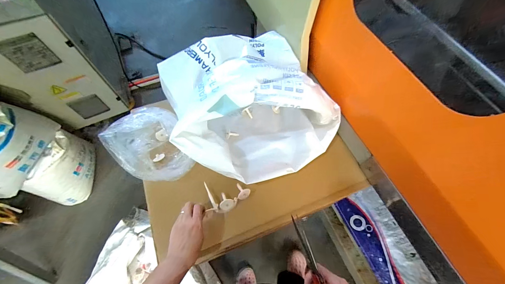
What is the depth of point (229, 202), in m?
0.522
